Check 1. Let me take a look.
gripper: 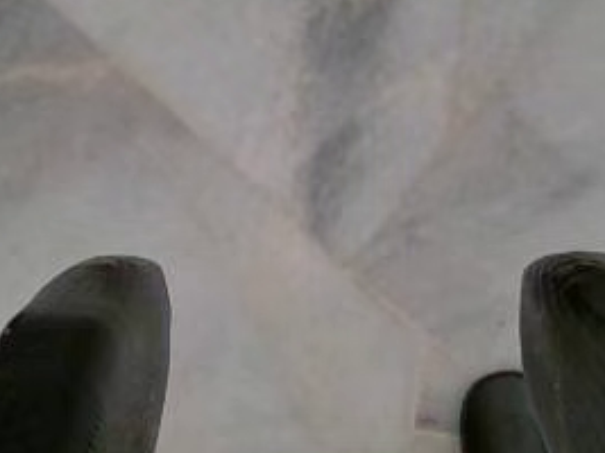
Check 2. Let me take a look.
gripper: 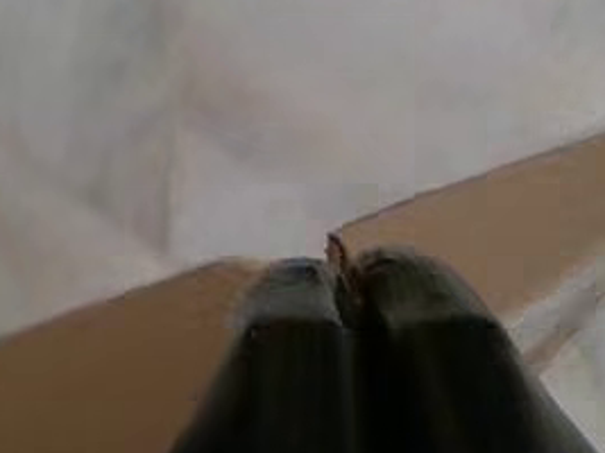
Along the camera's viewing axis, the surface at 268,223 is 67 centimeters out.
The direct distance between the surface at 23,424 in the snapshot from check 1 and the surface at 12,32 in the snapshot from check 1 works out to 74 centimeters.
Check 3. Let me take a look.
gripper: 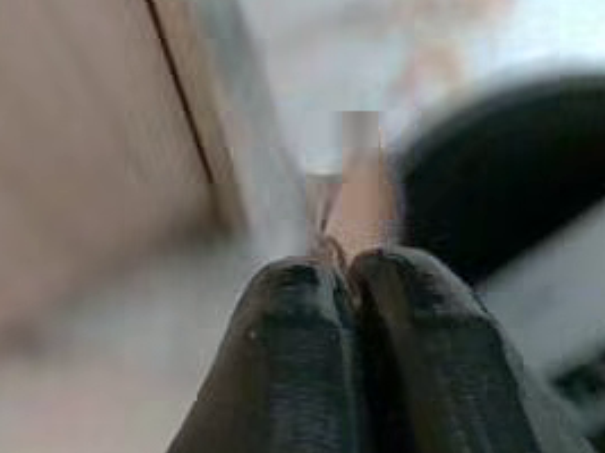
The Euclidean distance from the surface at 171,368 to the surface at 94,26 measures 37 centimeters.
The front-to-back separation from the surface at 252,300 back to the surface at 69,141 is 40 centimeters.
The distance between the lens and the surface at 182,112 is 53 centimeters.
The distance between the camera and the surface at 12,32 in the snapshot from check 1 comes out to 75 centimeters.
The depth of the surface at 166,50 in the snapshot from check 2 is 69 centimeters.
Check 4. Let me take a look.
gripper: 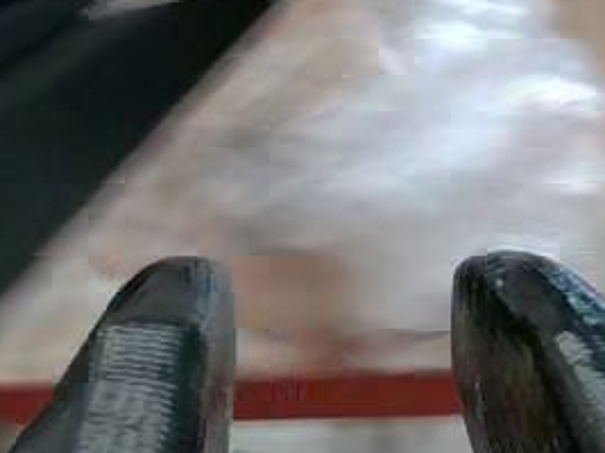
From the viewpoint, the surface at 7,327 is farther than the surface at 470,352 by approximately 26 centimeters.
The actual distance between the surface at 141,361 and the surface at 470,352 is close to 4 centimeters.
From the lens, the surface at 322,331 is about 28 centimeters away.
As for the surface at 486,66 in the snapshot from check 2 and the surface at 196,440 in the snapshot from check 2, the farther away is the surface at 486,66 in the snapshot from check 2.
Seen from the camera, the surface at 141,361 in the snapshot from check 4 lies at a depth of 7 centimeters.
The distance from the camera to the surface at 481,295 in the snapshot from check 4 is 9 centimeters.
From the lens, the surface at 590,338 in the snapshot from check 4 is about 7 centimeters away.
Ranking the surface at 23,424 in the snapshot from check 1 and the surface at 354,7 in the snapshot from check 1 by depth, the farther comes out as the surface at 354,7 in the snapshot from check 1.
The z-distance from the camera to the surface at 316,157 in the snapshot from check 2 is 67 centimeters.
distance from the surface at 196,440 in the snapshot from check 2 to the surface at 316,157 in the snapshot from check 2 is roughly 61 centimeters
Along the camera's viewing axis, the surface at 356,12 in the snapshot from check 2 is 69 centimeters out.
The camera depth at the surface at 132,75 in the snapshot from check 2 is 69 centimeters.
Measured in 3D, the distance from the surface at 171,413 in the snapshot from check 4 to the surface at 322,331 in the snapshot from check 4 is 22 centimeters.
